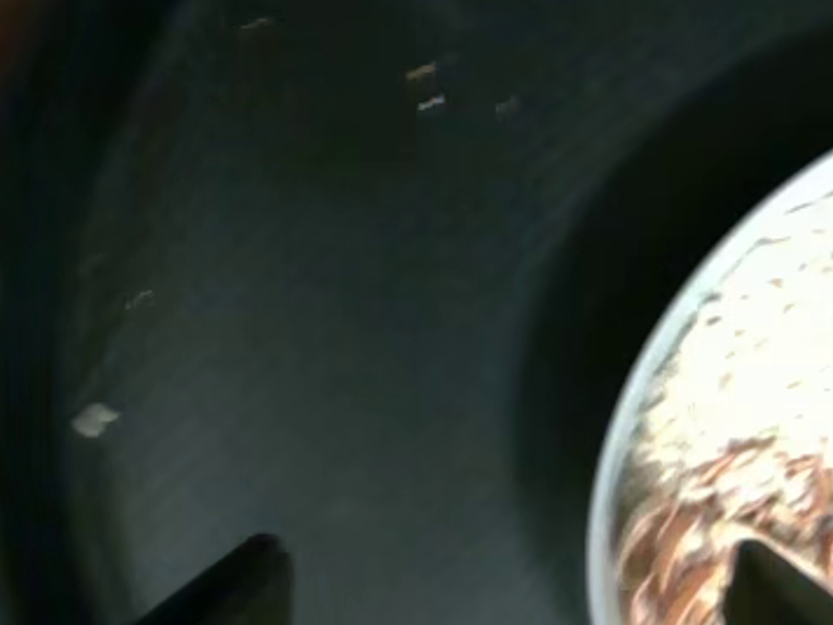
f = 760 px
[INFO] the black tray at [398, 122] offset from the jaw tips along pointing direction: 3.5 inches
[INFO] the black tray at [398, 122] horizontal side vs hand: Left
